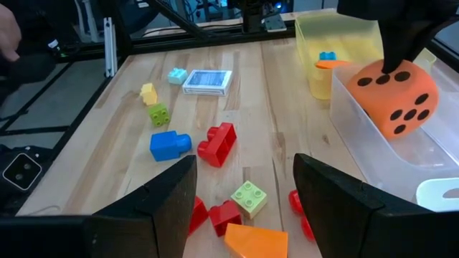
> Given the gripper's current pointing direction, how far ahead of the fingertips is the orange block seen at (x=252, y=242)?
Around 7.9 cm.
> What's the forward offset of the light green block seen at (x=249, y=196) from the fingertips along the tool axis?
Around 13.7 cm.
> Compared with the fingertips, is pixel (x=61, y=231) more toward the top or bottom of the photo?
Bottom.
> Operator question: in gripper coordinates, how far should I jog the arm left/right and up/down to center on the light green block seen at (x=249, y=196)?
1.5 cm to the right, then 12.0 cm down.
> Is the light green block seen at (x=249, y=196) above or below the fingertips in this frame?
Below.
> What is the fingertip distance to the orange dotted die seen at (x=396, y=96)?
Around 26.7 cm.
